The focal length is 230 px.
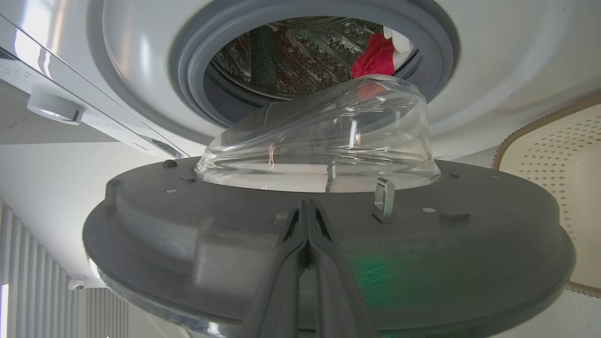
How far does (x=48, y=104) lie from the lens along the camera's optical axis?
0.842 feet

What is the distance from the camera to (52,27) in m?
0.17

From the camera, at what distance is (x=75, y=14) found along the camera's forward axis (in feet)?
0.55

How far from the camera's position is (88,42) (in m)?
0.20

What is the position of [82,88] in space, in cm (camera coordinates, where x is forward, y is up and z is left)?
(25.1, 11.4, 24.5)

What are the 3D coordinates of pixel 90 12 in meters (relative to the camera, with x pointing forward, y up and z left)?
(0.170, 0.138, 0.164)

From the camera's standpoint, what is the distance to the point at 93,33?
189 mm

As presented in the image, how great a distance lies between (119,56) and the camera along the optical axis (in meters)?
0.21

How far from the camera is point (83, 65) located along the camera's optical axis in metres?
0.22

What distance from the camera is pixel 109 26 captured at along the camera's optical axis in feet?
0.61

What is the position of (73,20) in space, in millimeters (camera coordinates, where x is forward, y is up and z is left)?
(171, 134, 180)

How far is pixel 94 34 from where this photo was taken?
0.625 ft
